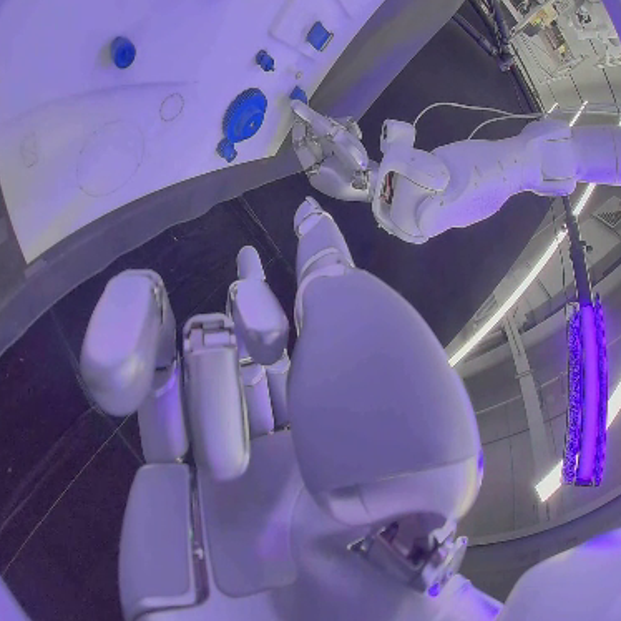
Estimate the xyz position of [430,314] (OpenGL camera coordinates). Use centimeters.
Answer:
(63.9, -2.3, -108.8)

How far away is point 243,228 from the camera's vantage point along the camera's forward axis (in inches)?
32.14

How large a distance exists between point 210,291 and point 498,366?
3057 millimetres

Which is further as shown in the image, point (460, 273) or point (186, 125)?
point (460, 273)

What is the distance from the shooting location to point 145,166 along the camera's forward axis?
16.4 cm

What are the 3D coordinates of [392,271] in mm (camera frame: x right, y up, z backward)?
(398, 149, -1031)

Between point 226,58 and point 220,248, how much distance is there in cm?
65.4

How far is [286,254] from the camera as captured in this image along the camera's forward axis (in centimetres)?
87.4

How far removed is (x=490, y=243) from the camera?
96.1 cm

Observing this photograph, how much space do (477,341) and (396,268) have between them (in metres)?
1.570

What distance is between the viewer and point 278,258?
872 millimetres

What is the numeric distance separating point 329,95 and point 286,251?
55.9 centimetres

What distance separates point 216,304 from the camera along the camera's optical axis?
743mm

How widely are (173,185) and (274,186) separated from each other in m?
0.666

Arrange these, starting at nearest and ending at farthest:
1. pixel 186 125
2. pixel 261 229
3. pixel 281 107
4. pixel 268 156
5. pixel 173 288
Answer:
pixel 186 125
pixel 281 107
pixel 268 156
pixel 173 288
pixel 261 229

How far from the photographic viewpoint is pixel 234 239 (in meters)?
0.787

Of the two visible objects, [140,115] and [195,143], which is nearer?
[140,115]

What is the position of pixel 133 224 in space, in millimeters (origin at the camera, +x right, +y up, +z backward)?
(-216, 80, -213)

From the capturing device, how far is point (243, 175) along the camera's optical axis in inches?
14.16

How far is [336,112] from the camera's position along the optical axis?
0.435m

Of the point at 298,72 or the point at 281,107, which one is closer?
the point at 298,72

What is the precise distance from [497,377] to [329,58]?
120.31 inches

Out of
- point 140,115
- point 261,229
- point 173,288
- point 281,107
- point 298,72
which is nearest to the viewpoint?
point 140,115
